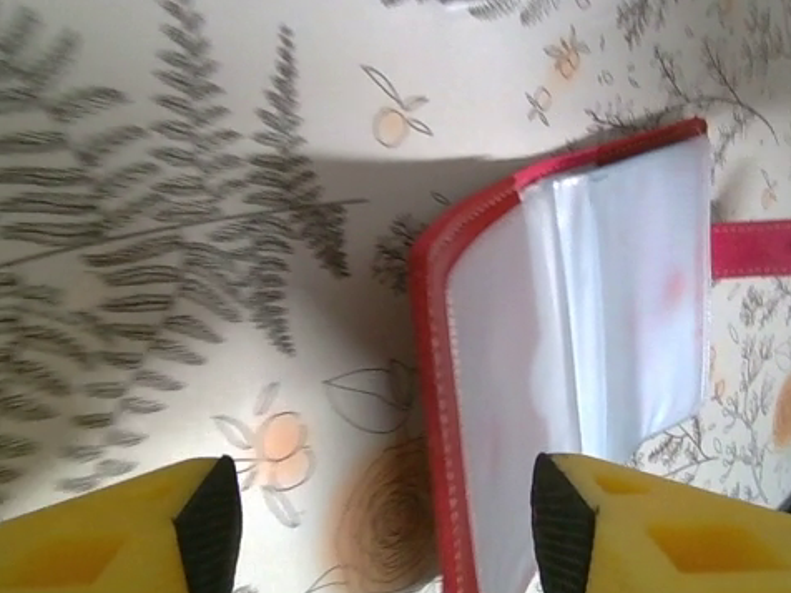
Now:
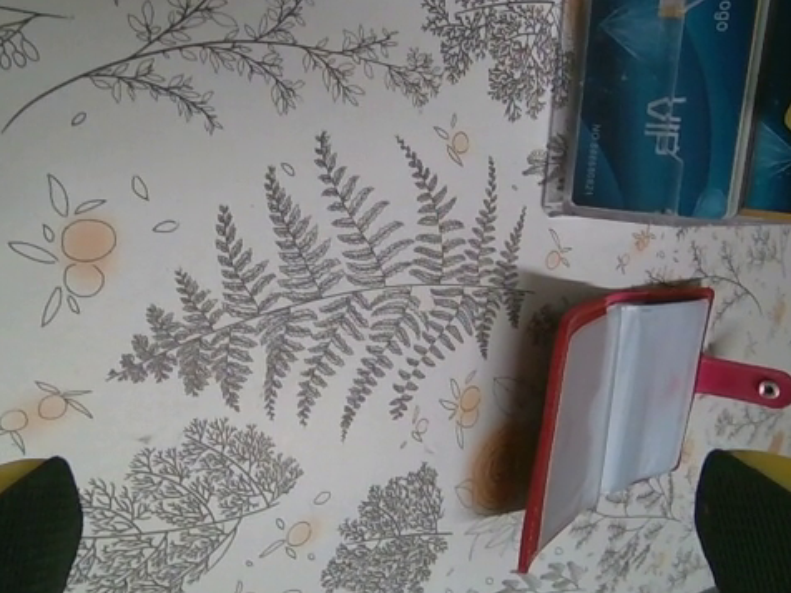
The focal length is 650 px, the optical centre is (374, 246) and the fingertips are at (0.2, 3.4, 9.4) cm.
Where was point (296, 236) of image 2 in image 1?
out of view
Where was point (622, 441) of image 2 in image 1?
[604, 396]
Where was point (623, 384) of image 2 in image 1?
[587, 311]
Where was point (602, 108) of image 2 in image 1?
out of view
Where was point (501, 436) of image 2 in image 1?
[378, 471]
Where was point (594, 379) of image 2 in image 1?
[526, 323]
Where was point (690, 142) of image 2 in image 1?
out of view
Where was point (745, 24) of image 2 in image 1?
out of view
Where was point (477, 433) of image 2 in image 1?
[323, 488]
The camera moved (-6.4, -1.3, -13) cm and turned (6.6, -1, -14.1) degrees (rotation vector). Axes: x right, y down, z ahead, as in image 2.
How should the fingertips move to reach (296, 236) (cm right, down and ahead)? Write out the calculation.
Match in image 1: out of view, so can't triangulate
Depth ≈ 19.5 cm
Right of the camera = (x - centre x) · depth / focal length = (296 - 374) · 19.5 / 650 = -2.3 cm
Down from the camera = (y - centre y) · depth / focal length = (236 - 246) · 19.5 / 650 = -0.3 cm
Offset = (right, down, depth) - fingertips = (-2.3, -0.3, 19.5) - (0.2, 3.4, 9.4) = (-2.5, -3.7, 10.1) cm
Would closing now pinch that exact spot? no
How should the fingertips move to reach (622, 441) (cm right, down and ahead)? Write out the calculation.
Match in image 1: (604, 396)
Lens distortion: small
Without the rotation = (604, 396) rotated by (-6.6, 1, 14.1) degrees = (571, 534)
Shift in y = 534 - 441 = 93 px
Pixels from centre = 534 - 246 = 288 px
Depth = (focal length · move down - pixels from centre · move ahead) / shift = (650 · (-1.3) - 288 · (-13)) / 93 = (-845 - (-3744)) / 93 = 2899 / 93 = 31.2 cm
Right of the camera = (x - centre x) · depth / focal length = (622 - 374) · 31.2 / 650 = 11.9 cm
Down from the camera = (y - centre y) · depth / focal length = (441 - 246) · 31.2 / 650 = 9.4 cm
Offset = (right, down, depth) - fingertips = (11.9, 9.4, 31.2) - (0.2, 3.4, 9.4) = (11.7, 6.0, 21.8) cm
Would closing now pinch that exact spot? no
